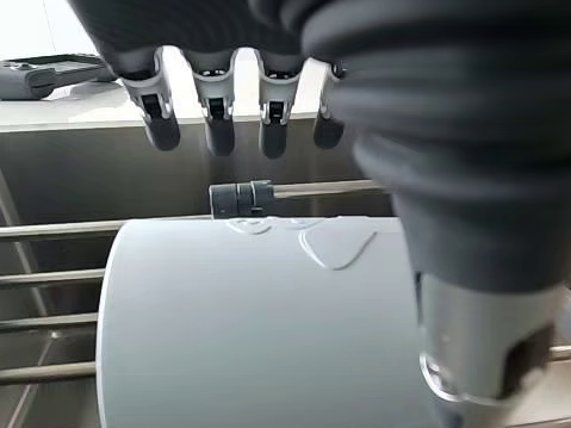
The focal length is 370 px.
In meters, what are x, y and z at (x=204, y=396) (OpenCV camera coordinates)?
(-0.020, 0.044, 0.090)

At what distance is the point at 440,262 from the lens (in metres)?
0.066

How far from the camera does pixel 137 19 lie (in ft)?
0.262

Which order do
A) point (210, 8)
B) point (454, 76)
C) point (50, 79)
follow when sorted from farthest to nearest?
point (50, 79), point (210, 8), point (454, 76)

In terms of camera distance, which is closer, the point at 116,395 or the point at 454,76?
the point at 454,76

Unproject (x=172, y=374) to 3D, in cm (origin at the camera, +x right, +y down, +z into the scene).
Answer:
(-2.8, 3.9, 8.9)

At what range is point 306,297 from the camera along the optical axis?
96 millimetres

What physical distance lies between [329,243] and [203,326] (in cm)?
4.2

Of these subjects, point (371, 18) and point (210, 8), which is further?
point (210, 8)

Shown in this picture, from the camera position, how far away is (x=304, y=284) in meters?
0.097

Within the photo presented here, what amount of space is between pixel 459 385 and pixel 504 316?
0.022 meters

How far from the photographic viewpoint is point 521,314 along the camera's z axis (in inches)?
2.55

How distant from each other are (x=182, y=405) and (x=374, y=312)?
5.3cm

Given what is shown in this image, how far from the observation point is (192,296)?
9.4 cm

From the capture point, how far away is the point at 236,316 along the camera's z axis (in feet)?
0.300

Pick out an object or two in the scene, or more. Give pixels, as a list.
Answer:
- cup (254, 337)

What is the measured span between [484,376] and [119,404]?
8.4 cm

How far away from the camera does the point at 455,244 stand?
61 millimetres
